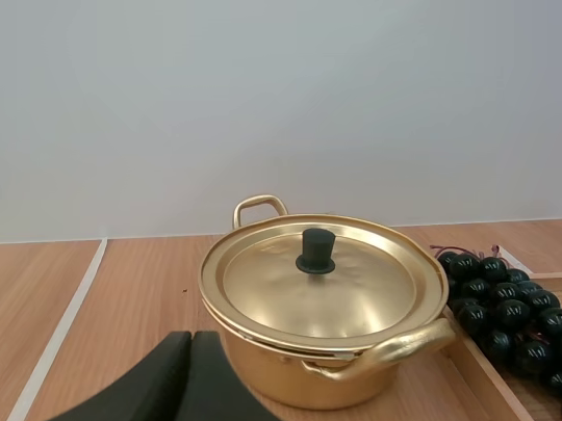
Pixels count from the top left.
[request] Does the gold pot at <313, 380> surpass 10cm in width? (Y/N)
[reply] Y
